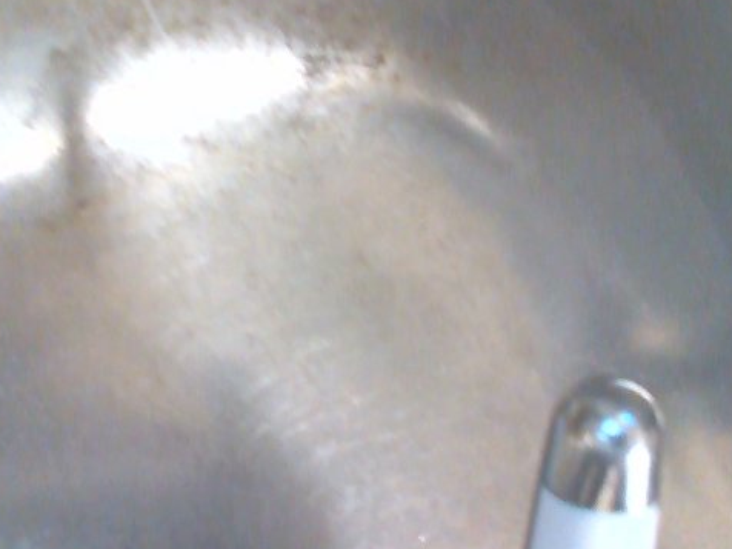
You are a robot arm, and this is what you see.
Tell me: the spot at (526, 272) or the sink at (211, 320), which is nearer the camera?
The sink at (211, 320).
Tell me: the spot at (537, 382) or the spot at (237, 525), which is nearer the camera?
The spot at (237, 525).
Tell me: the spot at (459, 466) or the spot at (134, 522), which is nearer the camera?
The spot at (134, 522).
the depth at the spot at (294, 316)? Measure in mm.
Around 153 mm.
